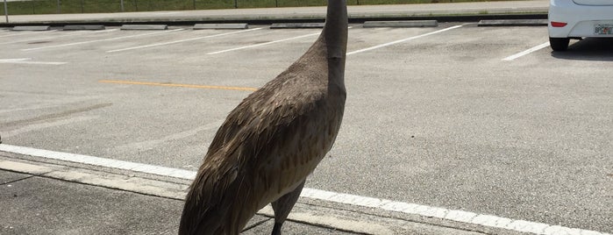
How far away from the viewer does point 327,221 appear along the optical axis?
185 inches

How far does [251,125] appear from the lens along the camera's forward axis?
10.8 feet

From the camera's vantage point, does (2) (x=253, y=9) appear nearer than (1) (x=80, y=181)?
No

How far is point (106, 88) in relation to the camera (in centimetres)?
1110

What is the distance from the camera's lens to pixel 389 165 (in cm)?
603

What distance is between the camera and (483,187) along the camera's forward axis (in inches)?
208

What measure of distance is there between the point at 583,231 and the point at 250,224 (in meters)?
2.14

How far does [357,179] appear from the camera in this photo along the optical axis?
18.7 feet

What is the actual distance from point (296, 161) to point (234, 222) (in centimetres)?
41

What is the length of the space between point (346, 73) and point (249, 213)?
8320 millimetres

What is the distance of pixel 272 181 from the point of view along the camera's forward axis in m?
3.20

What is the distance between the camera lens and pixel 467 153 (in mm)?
6285

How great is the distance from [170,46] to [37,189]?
1189 cm

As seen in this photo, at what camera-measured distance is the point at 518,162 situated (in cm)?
589

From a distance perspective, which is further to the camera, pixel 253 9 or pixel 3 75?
pixel 253 9

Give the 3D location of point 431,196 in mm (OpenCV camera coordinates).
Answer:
(920, 586, 5125)

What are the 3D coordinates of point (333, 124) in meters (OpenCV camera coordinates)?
(0.13, 0.04, 3.39)

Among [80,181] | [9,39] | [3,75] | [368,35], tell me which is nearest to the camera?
[80,181]

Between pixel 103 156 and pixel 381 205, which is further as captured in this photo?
pixel 103 156

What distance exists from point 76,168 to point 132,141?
1.06m

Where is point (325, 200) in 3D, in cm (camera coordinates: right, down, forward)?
(14, 62, 517)

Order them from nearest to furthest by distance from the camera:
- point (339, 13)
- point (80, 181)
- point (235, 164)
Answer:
point (235, 164), point (339, 13), point (80, 181)

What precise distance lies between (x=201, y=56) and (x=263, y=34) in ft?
13.1
